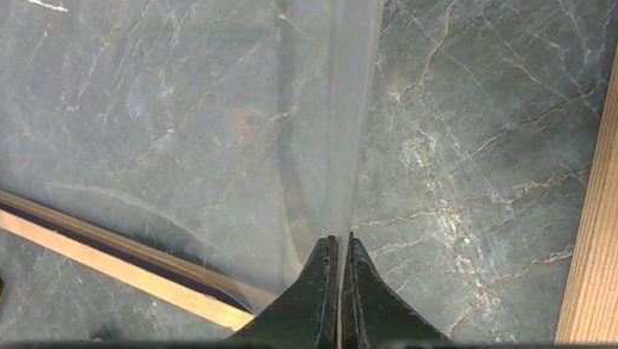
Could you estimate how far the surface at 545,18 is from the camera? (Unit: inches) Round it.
6
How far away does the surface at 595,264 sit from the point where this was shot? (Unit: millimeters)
165
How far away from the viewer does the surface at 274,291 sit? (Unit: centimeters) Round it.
26
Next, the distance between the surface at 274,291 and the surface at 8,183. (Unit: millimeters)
246
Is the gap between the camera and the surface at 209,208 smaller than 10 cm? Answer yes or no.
no
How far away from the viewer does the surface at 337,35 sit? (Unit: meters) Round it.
0.21
